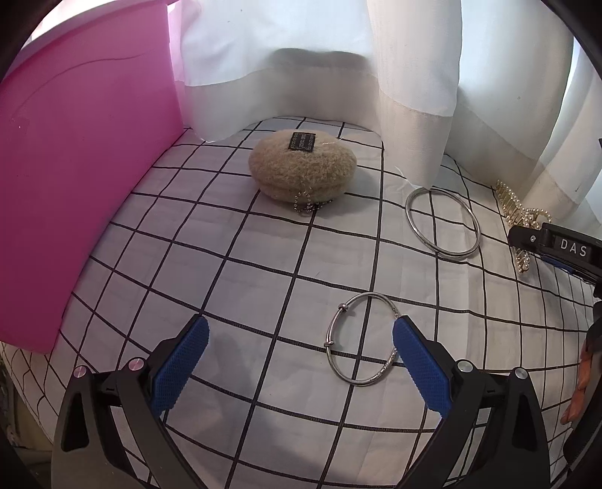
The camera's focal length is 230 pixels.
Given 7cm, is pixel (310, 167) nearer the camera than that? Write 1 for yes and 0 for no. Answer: 0
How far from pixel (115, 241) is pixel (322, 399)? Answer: 20cm
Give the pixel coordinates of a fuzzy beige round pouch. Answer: (301, 164)
